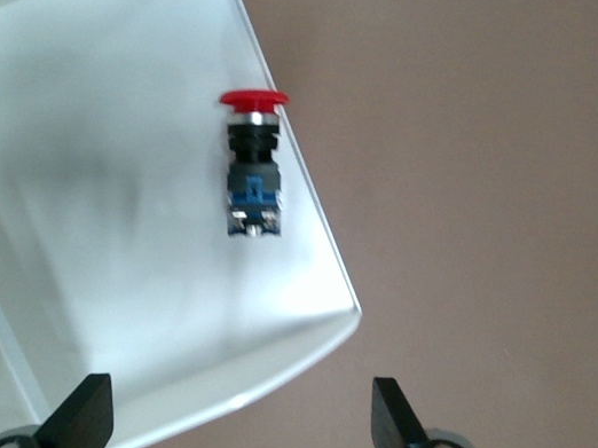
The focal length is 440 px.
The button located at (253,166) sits 239 mm from the camera.
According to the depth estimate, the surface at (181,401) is 245 mm from the camera.
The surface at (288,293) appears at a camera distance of 277 mm.
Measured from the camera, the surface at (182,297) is 278 mm away.
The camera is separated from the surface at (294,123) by 414 mm.
